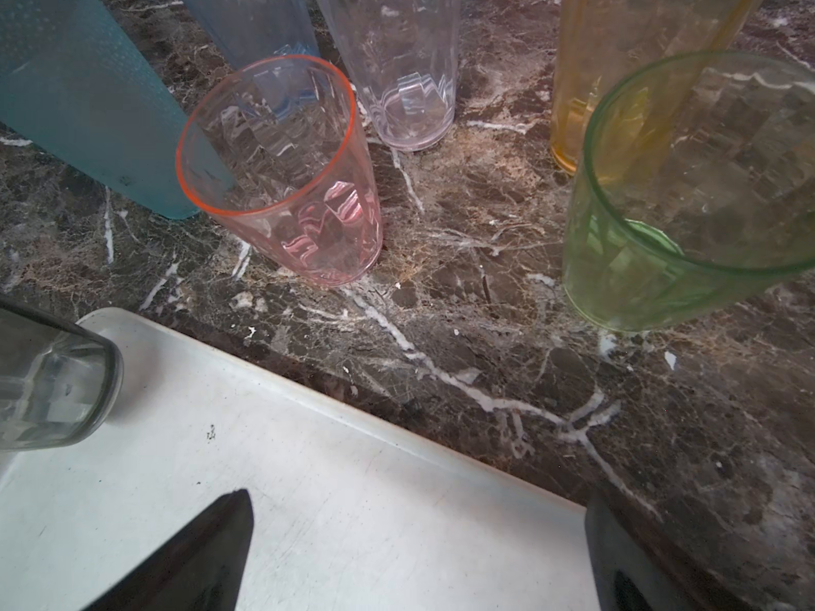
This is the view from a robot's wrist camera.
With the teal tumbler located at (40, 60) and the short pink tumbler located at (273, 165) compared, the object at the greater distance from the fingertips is the teal tumbler.
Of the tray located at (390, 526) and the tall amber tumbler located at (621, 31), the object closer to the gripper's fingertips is the tray.
